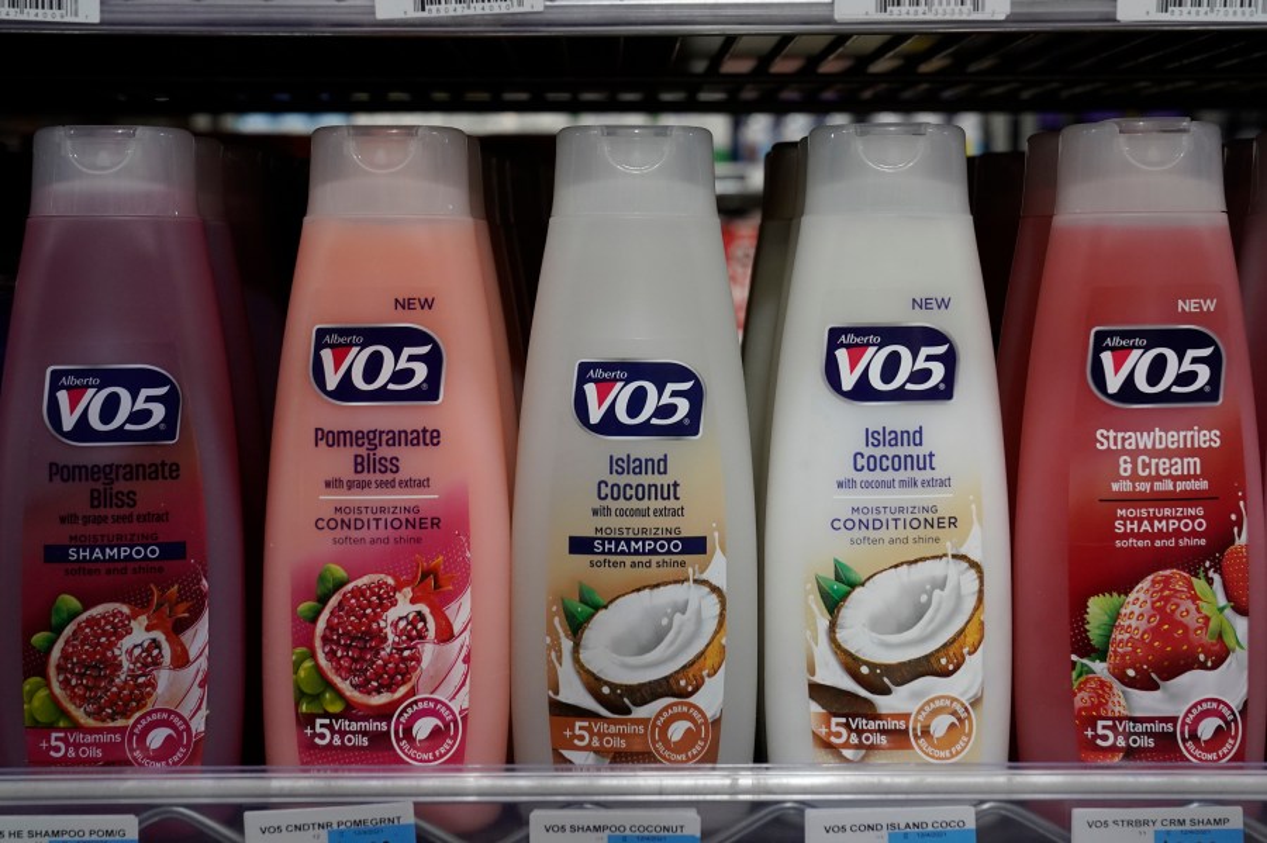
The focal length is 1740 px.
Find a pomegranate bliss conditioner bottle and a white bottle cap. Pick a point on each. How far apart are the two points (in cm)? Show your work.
Pomegranate bliss conditioner bottle: pixel (387, 470), depth ~ 56.5 cm
White bottle cap: pixel (113, 172), depth ~ 56.2 cm
Gap across the image ~ 13.1 cm
Depth gap = 56.5 - 56.2 = 0.3 cm
Distance = sqrt(gap across the image**2 + depth gap**2) = sqrt(13.1**2 + 0.3**2) = 13.1 cm
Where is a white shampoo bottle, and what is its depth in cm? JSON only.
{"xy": [887, 467], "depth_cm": 56.6}
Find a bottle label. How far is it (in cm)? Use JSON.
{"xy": [894, 558], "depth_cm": 56.3}
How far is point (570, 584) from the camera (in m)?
0.566
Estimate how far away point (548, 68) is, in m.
0.731
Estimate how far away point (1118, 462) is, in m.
0.560
